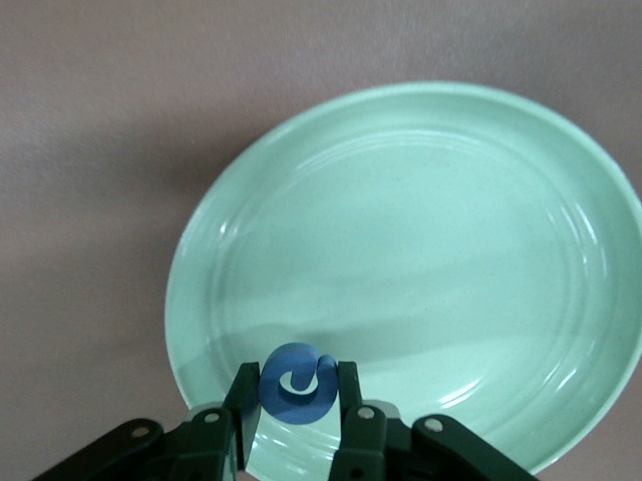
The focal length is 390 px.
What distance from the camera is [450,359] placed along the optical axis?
187 millimetres

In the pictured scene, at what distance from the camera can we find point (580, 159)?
0.459ft

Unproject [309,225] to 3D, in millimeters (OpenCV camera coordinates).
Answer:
(-6, -7, 165)

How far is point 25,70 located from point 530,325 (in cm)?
23.7

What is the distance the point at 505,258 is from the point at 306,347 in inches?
3.78

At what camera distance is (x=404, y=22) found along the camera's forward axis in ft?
0.47

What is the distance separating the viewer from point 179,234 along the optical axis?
0.17m

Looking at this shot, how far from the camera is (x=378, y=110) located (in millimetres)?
137

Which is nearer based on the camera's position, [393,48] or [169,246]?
[393,48]

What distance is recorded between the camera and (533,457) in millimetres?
184

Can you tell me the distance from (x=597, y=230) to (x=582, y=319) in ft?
0.14

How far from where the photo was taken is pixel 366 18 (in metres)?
0.14

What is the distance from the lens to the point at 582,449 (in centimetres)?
21.3

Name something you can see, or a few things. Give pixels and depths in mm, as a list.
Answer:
- blue letter (297, 383): 145 mm
- pale green plate (441, 242): 169 mm

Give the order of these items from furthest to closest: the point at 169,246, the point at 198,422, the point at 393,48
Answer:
1. the point at 169,246
2. the point at 393,48
3. the point at 198,422

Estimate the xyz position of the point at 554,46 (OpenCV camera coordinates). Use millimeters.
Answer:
(90, -76, 149)

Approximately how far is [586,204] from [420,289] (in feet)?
0.24
